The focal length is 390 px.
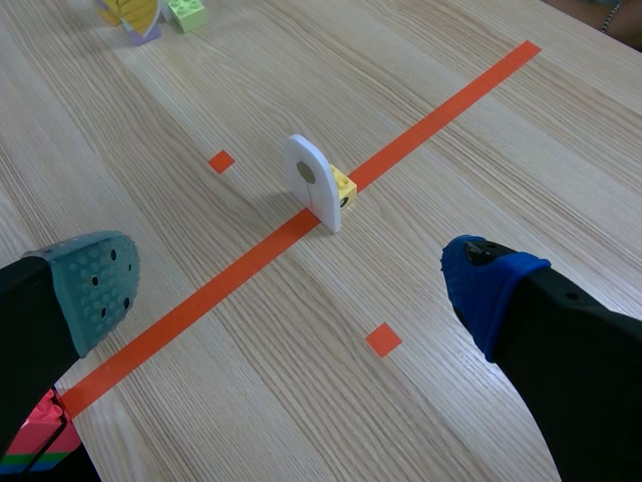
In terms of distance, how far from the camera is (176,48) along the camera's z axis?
0.443 meters

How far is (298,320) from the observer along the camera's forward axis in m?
0.301

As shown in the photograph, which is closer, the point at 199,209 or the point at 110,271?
the point at 110,271

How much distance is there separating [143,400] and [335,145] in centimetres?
26.4

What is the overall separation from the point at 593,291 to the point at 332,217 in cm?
20.8

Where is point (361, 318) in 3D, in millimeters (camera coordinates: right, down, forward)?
(26, 60, 299)

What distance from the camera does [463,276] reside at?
100mm

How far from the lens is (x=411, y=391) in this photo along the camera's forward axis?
0.902 feet

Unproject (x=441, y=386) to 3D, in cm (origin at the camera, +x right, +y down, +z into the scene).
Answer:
(8.1, 10.3, 27.5)

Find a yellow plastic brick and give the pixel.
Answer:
(344, 188)

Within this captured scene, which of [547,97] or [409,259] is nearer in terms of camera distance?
[409,259]

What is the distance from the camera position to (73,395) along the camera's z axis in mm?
288

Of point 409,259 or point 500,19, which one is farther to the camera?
point 500,19

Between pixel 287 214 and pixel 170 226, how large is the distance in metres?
0.104

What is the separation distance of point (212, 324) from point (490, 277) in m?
0.255

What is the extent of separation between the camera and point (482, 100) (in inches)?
15.02

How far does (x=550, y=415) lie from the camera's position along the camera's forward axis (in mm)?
78

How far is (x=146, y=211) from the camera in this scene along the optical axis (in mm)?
352
